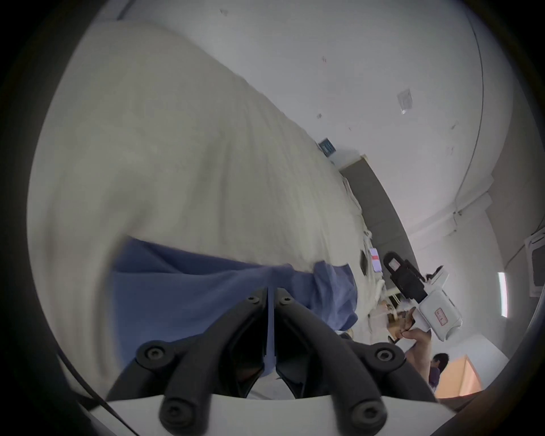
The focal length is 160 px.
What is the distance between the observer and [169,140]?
0.18 metres

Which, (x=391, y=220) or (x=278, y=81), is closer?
(x=278, y=81)

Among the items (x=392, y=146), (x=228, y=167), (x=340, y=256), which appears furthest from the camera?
(x=392, y=146)

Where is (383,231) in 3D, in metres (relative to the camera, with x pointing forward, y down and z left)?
(0.999, 0.096, -0.808)

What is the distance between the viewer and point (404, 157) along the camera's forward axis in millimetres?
1413

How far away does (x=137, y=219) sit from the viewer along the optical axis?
11.9 cm

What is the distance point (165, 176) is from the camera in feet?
0.52

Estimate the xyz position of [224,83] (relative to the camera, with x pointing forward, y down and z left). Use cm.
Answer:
(41.5, -47.3, 16.8)

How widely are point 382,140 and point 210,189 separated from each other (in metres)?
1.70

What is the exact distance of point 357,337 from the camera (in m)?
1.50

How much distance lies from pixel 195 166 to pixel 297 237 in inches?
9.32

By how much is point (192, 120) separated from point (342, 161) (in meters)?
1.53

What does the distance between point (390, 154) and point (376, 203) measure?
811mm

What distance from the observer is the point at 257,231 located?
24.8cm

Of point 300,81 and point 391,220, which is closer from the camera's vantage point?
point 300,81

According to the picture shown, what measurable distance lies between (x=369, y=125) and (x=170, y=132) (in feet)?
4.95

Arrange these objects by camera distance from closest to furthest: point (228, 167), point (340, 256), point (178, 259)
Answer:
1. point (178, 259)
2. point (228, 167)
3. point (340, 256)

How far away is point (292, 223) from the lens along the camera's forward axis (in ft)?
1.12

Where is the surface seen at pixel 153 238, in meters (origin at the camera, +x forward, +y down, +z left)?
(0.127, 0.019, 0.115)

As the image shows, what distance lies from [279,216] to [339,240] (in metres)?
0.35

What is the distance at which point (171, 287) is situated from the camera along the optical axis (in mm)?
116

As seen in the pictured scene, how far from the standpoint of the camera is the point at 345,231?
26.72 inches

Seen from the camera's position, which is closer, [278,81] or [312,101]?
[278,81]
